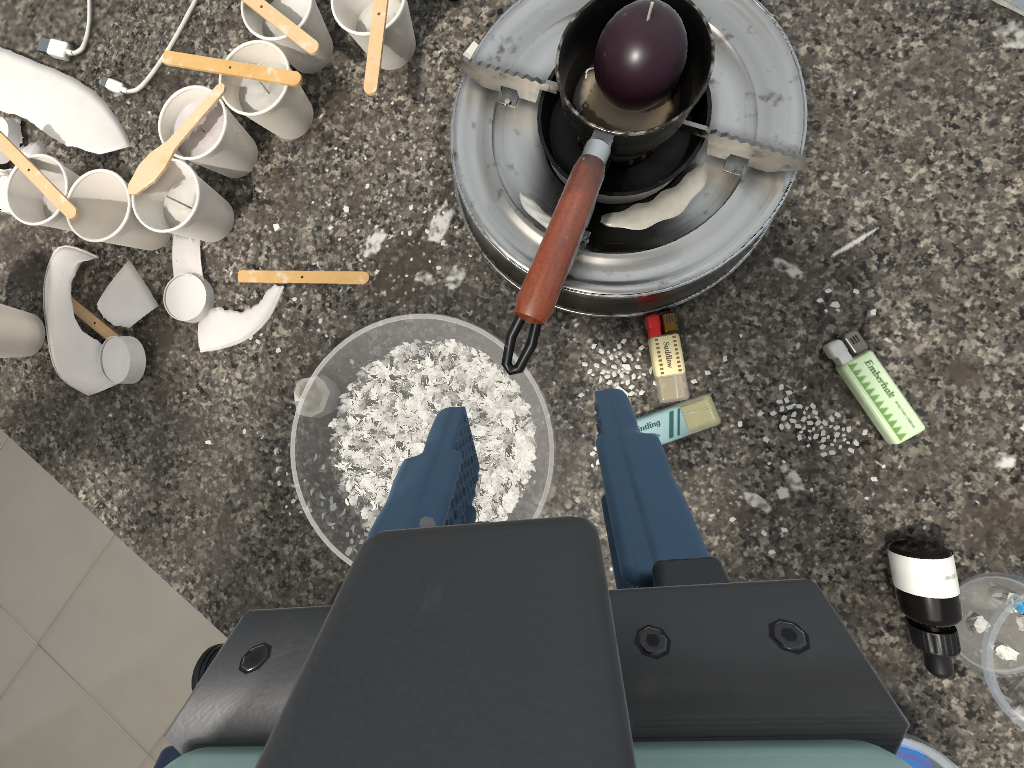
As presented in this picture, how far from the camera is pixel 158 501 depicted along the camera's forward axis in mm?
357

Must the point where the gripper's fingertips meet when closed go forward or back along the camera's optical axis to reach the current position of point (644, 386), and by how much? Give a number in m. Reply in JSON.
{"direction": "forward", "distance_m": 0.155}

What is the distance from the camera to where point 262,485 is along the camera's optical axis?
346mm

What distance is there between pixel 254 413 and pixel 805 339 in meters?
0.422

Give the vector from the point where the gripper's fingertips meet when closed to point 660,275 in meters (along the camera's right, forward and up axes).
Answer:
(0.089, 0.124, 0.088)

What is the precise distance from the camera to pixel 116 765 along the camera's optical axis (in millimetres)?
1175

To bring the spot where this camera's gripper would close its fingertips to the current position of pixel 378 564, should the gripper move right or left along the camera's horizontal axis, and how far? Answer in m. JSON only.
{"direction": "left", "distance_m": 0.024}

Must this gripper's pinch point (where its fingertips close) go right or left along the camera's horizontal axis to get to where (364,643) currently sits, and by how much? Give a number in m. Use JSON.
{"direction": "left", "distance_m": 0.023}

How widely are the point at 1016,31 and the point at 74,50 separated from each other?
73.7 cm

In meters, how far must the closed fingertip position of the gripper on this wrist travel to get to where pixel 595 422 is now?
0.168

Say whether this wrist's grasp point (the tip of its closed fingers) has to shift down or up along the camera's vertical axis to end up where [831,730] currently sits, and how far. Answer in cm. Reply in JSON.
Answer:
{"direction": "down", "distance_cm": 2.2}

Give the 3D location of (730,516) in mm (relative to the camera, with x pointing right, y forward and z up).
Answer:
(154, 302, -93)

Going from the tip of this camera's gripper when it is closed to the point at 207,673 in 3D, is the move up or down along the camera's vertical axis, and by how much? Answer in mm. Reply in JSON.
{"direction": "down", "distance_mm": 28}

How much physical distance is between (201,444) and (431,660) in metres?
0.402

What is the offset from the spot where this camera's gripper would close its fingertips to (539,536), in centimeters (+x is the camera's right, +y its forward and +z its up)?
(-0.5, -10.6, -0.1)

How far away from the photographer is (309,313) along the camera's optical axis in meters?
0.347

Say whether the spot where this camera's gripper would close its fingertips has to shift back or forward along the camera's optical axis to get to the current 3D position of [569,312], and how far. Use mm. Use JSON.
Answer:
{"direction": "forward", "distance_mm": 161}

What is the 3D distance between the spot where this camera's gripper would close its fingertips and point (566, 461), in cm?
16.8

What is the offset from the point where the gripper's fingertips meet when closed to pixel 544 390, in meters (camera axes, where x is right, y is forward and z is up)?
(0.016, 0.164, 0.012)

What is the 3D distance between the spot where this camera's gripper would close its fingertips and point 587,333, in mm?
177
